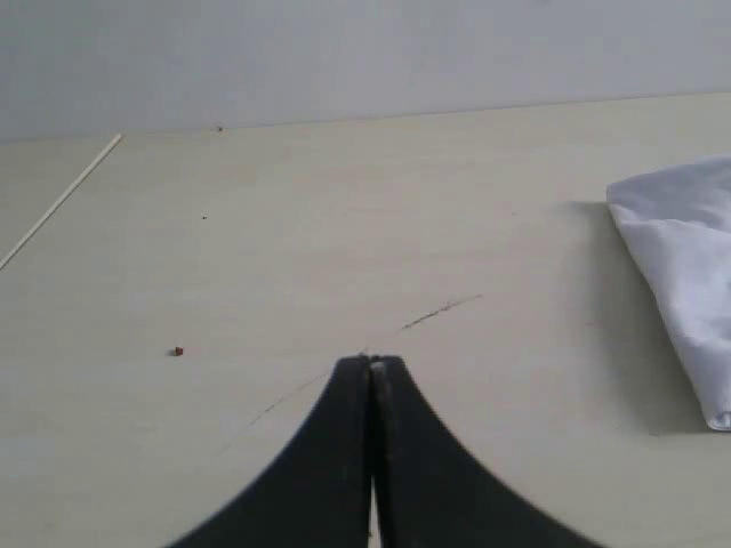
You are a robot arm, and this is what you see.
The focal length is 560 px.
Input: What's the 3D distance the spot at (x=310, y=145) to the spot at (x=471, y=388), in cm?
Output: approximately 37.5 centimeters
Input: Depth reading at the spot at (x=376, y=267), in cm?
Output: approximately 43.3 centimeters
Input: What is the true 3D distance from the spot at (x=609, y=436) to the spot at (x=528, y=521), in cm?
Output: approximately 26.7 centimeters
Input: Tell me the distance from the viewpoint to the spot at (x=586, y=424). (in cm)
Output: approximately 30.3 centimeters
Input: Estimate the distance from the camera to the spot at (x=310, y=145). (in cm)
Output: approximately 62.4 centimeters
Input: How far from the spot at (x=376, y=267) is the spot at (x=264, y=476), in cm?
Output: approximately 35.9 centimeters
